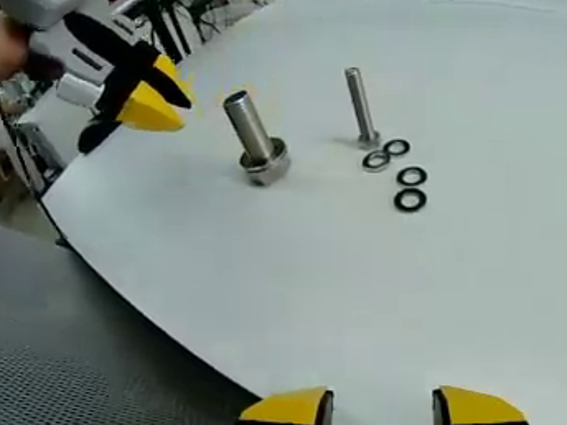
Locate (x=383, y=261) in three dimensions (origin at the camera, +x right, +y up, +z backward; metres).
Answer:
(0.052, -0.026, -0.176)

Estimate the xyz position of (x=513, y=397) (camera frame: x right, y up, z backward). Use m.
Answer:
(0.090, -0.076, -0.104)

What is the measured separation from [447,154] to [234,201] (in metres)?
0.15

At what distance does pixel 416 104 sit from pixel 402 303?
0.18m

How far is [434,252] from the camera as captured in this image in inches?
6.54

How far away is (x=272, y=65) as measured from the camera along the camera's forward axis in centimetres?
43.0

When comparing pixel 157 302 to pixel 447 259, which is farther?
pixel 157 302

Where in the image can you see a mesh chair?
[51, 404]

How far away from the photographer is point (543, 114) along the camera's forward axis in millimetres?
204

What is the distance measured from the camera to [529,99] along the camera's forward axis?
22.1 cm

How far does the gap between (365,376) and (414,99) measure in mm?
225

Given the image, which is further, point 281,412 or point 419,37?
point 419,37

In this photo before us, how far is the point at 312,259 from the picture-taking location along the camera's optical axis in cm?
19.4

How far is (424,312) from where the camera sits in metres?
0.15

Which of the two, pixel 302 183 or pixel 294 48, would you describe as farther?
pixel 294 48

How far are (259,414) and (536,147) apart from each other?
22.7 cm

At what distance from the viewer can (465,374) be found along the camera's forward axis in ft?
0.39

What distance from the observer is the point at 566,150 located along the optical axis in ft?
0.57
